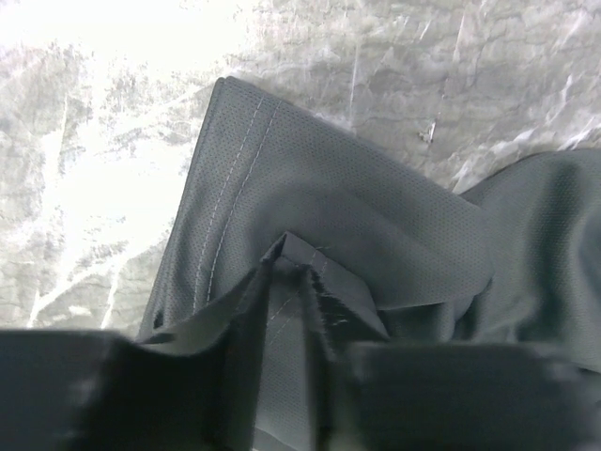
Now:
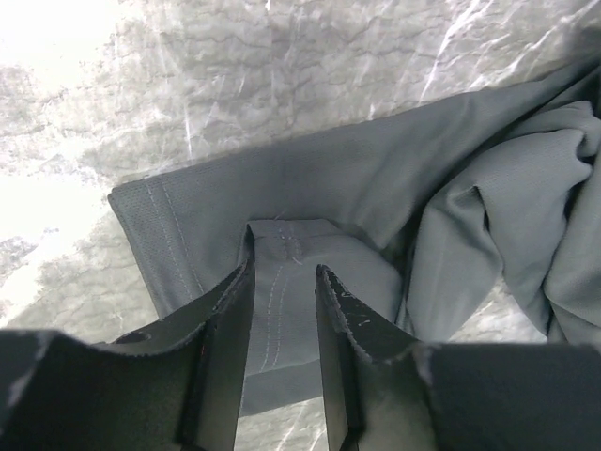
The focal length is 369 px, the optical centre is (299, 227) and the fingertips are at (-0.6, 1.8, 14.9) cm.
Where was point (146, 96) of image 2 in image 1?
[319, 29]
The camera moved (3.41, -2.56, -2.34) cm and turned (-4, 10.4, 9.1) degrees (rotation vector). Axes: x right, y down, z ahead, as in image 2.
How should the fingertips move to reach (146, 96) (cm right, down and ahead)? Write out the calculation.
Same point in image 1: (319, 29)
Lens distortion: small
Without the rotation = (319, 29) rotated by (4, -10.4, -9.1) degrees = (216, -4)
Shift in y = -4 − 96 = -100 px
Pixels from centre = -4 − 227 = -231 px
Depth = (focal length × move down − pixels from centre × move ahead) / shift = (369 × (-2.56) − (-231) × (-2.34)) / (-100) = (-944.64 − 540.54) / (-100) = -1485.18 / (-100) = 14.9 cm
Right of the camera = (x − centre x) × depth / focal length = (146 − 299) × 14.9 / 369 = -6.2 cm
Down from the camera = (y − centre y) × depth / focal length = (96 − 227) × 14.9 / 369 = -5.3 cm
From the fingertips = (right, down, depth) − fingertips = (-6.2, -5.3, 14.9) − (-0.6, 1.8, 14.9) = (-5.6, -7.1, 0.0) cm
Between the fingers? no
